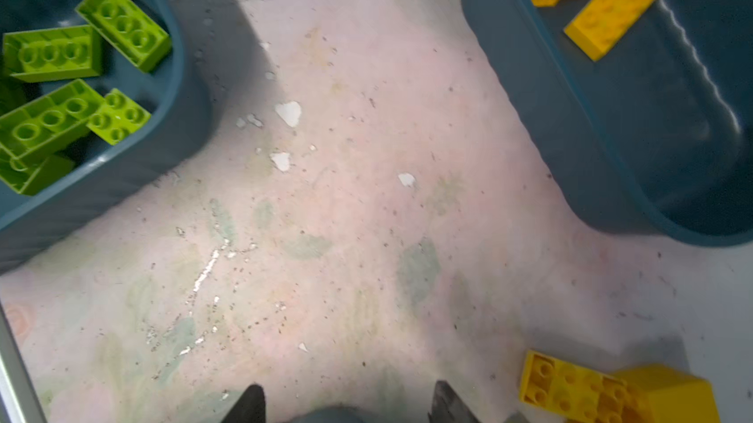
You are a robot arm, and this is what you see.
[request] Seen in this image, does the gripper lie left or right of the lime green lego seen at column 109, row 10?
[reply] Right
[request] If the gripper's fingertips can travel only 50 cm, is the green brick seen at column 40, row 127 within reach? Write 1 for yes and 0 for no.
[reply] 1
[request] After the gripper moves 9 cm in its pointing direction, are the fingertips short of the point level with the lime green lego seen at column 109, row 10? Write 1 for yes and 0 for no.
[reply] 1
